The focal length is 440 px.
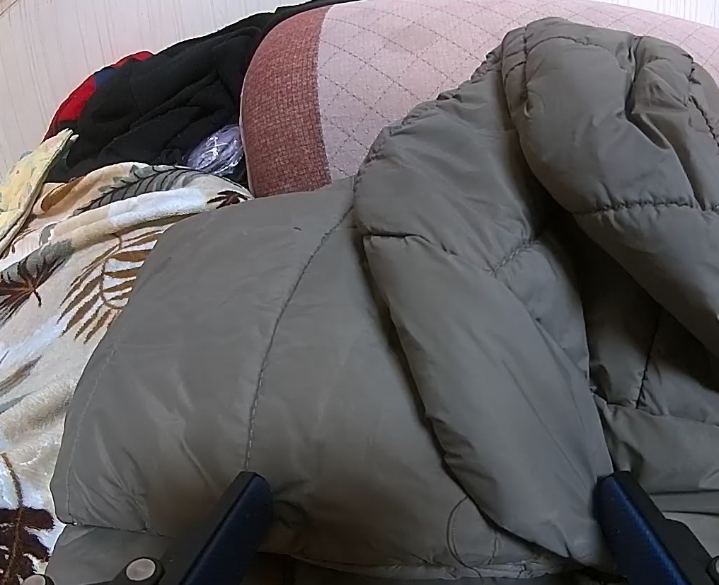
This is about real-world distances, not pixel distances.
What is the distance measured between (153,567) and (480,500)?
2.90 inches

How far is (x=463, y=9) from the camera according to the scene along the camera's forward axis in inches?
14.53

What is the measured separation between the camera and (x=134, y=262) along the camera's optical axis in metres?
0.346

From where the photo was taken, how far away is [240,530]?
86 millimetres

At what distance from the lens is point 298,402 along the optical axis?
11.0 centimetres

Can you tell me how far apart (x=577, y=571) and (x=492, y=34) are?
16.68 inches

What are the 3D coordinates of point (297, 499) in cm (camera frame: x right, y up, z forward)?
(-1.7, -5.1, 10.1)

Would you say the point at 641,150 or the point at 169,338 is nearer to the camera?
the point at 641,150

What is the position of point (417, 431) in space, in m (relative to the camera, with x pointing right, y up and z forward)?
(0.013, -0.033, 0.099)

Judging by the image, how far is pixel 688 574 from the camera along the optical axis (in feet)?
0.158

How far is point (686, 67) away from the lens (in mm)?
116

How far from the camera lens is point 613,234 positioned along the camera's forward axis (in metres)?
0.095

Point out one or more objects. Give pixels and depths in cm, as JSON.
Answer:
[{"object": "pink cushion", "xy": [381, 64], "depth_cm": 36.9}]

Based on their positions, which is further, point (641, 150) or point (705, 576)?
point (641, 150)

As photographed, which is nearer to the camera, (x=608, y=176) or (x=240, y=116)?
(x=608, y=176)

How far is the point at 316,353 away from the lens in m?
0.118

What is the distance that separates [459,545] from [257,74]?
0.475 meters

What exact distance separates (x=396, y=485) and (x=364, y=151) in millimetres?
345
